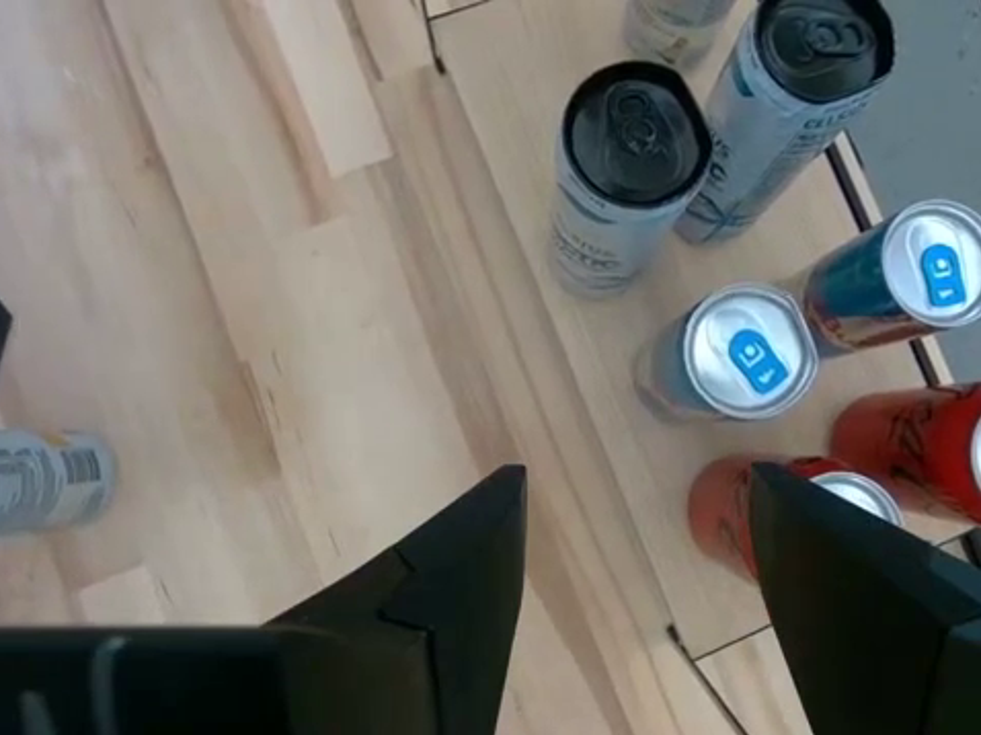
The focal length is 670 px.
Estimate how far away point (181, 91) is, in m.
0.423
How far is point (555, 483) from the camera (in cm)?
42.0
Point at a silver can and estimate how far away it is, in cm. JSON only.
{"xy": [725, 366], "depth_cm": 25.5}
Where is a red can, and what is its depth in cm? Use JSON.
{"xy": [977, 448], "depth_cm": 27.2}
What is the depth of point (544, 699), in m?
0.407
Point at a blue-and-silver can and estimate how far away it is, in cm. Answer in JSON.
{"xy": [899, 286], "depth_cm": 26.5}
